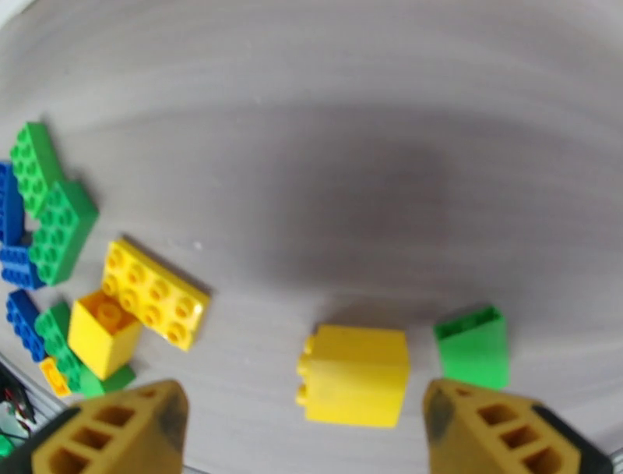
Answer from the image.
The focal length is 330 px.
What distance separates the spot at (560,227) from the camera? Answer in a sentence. The z-distance from the camera to the spot at (560,227) is 114 millimeters.
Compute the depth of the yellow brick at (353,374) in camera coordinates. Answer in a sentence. The distance between the camera and the yellow brick at (353,374) comes out to 109 millimeters.
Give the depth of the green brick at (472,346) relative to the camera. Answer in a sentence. The photo places the green brick at (472,346) at a depth of 117 millimeters.
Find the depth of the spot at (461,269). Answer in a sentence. The z-distance from the camera to the spot at (461,269) is 127 millimeters.
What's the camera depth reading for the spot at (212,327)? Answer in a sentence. In camera coordinates, the spot at (212,327) has a depth of 154 millimeters.
